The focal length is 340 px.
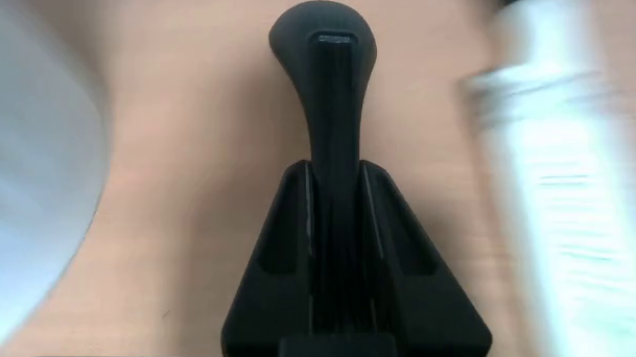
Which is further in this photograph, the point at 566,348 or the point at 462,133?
the point at 462,133

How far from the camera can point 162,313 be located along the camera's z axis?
0.477 ft

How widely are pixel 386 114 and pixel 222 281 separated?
0.126 metres

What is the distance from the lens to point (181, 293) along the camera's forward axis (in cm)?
14.9

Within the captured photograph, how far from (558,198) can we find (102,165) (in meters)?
0.223

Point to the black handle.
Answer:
[325, 55]

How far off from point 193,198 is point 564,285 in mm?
171

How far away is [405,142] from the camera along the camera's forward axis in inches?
7.43

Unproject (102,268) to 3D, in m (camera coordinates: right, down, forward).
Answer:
(-0.098, 0.041, 0.153)

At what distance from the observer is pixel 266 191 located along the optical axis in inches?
6.59

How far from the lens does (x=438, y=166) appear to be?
0.179 metres

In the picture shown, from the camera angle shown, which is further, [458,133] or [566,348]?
[458,133]

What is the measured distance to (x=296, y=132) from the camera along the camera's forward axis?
6.86 inches

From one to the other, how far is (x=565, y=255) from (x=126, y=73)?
236mm

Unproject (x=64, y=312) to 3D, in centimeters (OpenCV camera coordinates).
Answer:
(-11.0, 5.8, 14.4)

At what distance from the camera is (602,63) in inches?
8.21

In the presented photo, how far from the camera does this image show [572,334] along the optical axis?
13.7cm
